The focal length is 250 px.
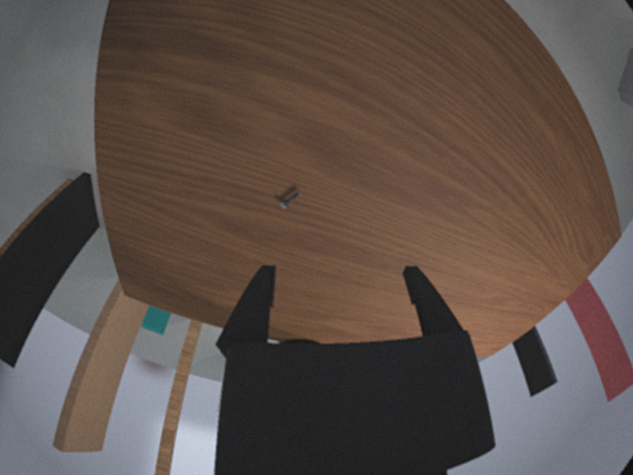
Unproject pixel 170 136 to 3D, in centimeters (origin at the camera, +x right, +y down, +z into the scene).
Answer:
(-12.8, -8.9, 18.0)

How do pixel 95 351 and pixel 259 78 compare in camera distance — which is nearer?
pixel 259 78

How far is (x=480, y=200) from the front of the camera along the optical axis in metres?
0.232

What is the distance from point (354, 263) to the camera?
0.290 metres

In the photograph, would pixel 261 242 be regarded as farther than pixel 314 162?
Yes

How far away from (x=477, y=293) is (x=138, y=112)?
510 millimetres

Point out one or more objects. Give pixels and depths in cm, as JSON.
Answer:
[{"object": "bolt", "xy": [289, 200], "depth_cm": 22.4}]

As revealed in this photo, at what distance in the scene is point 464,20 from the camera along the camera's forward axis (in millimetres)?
118

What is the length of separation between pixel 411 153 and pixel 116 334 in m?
1.469

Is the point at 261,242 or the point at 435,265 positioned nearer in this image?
the point at 261,242

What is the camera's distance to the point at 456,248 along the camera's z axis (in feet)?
0.918

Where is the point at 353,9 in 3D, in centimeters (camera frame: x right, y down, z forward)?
(2.9, -16.1, 12.2)

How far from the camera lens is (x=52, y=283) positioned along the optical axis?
0.848m

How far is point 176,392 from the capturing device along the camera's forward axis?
4.209 feet

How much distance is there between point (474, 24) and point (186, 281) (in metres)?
0.435

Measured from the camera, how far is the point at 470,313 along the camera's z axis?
0.396 metres

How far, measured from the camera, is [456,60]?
0.467ft

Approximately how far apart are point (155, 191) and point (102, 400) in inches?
55.14
